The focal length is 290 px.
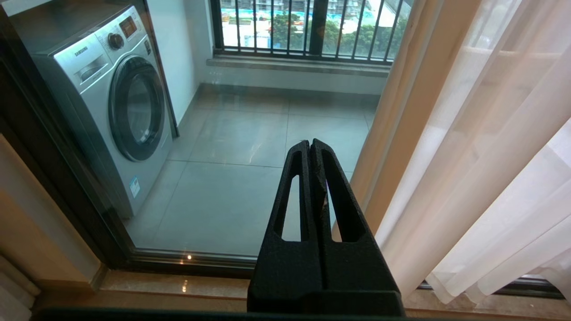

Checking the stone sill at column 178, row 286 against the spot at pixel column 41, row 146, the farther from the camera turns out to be the stone sill at column 178, row 286.
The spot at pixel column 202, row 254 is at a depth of 1.110 meters.
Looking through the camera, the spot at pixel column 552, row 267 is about 1.164 meters away.
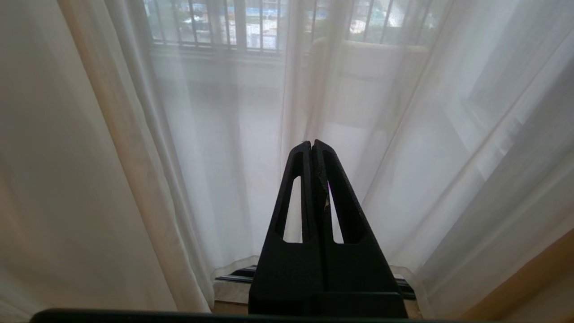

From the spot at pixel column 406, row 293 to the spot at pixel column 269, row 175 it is 0.874 meters.
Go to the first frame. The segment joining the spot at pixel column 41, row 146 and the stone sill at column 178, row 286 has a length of 0.663 meters.
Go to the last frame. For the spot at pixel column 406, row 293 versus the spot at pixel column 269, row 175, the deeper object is the spot at pixel column 406, row 293.
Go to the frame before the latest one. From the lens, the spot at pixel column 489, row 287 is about 1.168 meters away.
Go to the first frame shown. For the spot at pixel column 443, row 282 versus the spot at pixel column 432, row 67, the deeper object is the spot at pixel column 443, row 282.
